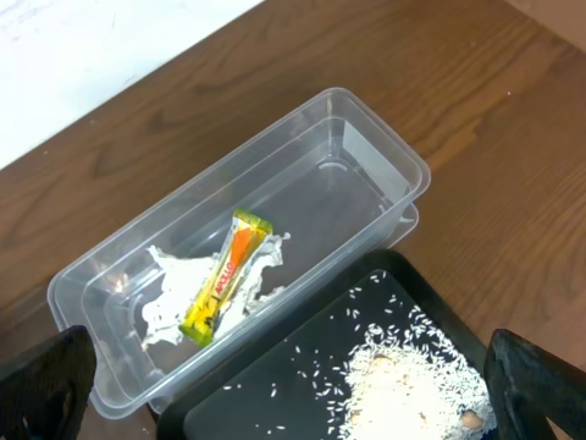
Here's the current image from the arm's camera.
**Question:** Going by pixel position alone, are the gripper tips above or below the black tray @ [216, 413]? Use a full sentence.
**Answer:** In the 2D image, the gripper tips are above the black tray @ [216, 413].

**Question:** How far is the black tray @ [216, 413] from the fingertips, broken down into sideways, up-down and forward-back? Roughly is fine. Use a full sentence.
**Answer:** The move that takes the tool tip to the black tray @ [216, 413], in its own frame, is 0.07 m to the left, 0.25 m down and 0.19 m forward.

